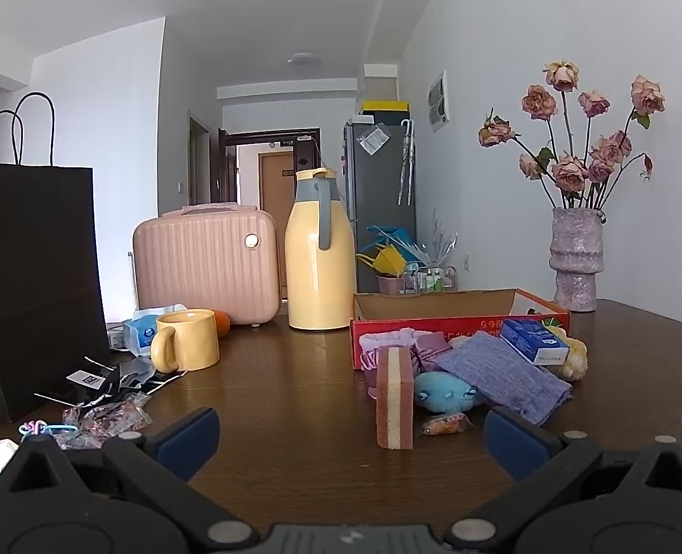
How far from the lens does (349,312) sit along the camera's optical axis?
2.620ft

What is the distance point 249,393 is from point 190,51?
3.870 metres

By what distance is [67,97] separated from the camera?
2638 millimetres

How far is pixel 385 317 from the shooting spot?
776 mm

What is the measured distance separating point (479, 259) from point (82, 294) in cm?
187.4

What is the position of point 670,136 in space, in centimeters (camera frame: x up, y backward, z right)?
(34.2, -69.7, 74.9)

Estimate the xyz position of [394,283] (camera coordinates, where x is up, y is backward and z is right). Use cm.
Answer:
(-4.2, -296.6, 37.9)

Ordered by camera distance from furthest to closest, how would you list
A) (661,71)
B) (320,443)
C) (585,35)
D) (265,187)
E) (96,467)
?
(265,187) > (585,35) > (661,71) > (320,443) > (96,467)

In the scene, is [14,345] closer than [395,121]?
Yes

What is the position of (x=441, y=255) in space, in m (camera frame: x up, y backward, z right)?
(0.150, -2.727, 0.669)

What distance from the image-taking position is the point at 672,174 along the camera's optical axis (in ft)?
2.331

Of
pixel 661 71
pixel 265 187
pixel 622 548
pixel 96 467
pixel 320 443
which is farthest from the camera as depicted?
pixel 265 187

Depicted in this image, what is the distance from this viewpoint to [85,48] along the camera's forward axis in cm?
259.7

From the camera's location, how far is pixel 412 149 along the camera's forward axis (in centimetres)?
331.4

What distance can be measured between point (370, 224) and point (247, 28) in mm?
2038

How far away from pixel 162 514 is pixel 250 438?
0.346m

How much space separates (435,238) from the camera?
9.490 feet

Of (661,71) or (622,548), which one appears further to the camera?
(661,71)

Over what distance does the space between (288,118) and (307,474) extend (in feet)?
16.455

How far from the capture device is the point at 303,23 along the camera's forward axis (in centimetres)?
303.5

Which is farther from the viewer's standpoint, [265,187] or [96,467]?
[265,187]

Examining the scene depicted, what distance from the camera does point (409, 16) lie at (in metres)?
2.745

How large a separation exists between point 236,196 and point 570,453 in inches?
202.41
